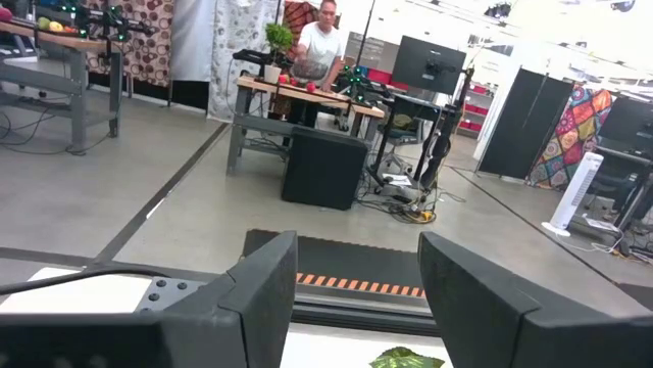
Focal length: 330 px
Out of the spot at pixel column 115, row 155 and the spot at pixel column 606, row 59, the one further from the camera is the spot at pixel column 606, row 59.
Between the spot at pixel column 606, row 59 and the spot at pixel column 637, row 58, the distance is 28cm.
From the lens, the spot at pixel column 120, row 168 is about 243cm away.
In camera coordinates, the spot at pixel column 637, row 58 has a depth of 389cm.
The range from the camera to the spot at pixel column 541, row 281 is 243cm.
